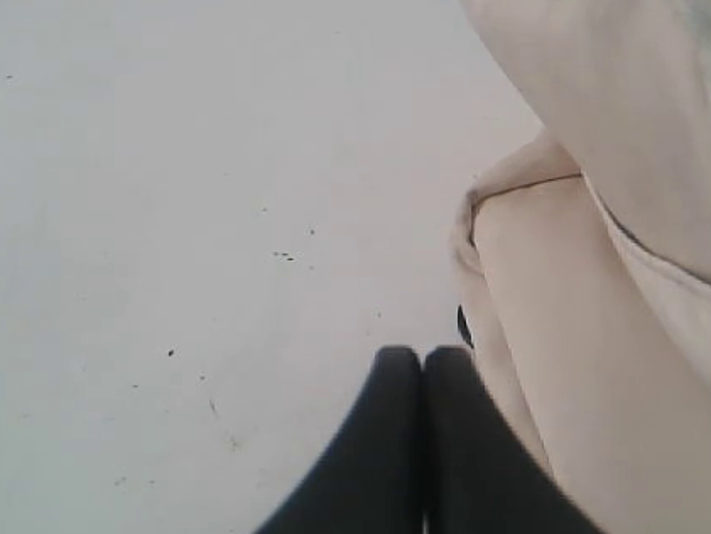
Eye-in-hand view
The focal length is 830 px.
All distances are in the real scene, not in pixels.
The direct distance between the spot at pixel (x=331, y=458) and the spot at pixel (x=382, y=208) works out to 26 centimetres.
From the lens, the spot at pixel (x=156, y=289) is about 32 centimetres away.
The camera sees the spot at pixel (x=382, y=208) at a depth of 34 centimetres.
